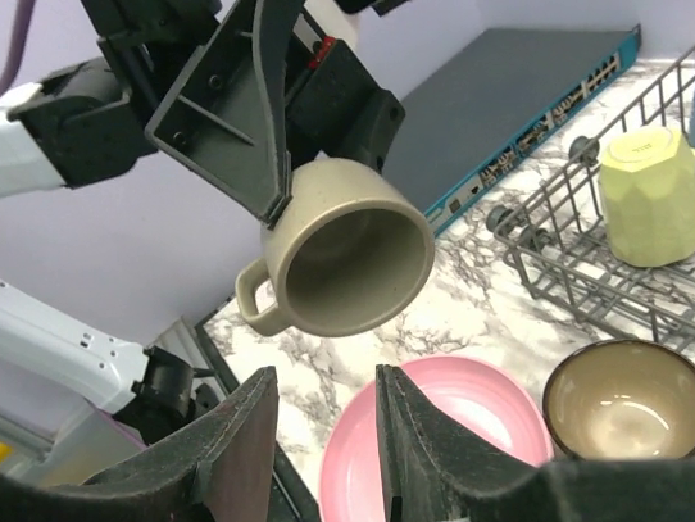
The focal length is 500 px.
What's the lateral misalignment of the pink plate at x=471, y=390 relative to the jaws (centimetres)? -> Relative to the jaws, the side-to-side position of the pink plate at x=471, y=390 is 11.2 centimetres right.
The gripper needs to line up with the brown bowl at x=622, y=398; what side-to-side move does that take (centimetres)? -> Laterally, the brown bowl at x=622, y=398 lies away from the gripper tips by 23.1 centimetres right.
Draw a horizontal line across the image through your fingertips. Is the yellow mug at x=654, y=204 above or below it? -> The yellow mug at x=654, y=204 appears above the fingertips in the image.
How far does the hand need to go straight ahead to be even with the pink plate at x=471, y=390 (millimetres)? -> Along the tool axis, the pink plate at x=471, y=390 sits beyond the tool tip by 147 millimetres.
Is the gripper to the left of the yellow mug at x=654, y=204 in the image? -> yes
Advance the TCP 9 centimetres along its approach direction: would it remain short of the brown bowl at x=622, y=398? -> yes
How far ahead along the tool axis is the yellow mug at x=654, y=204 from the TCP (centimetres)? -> Only counting the approach direction, the yellow mug at x=654, y=204 is forward of the fingertip plane by 26.2 centimetres.
